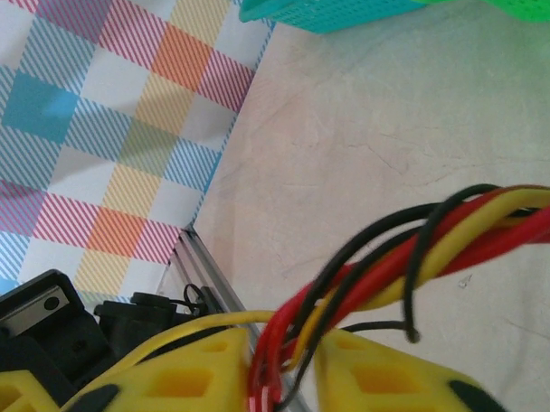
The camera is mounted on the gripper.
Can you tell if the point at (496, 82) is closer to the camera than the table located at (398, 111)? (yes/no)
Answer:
yes
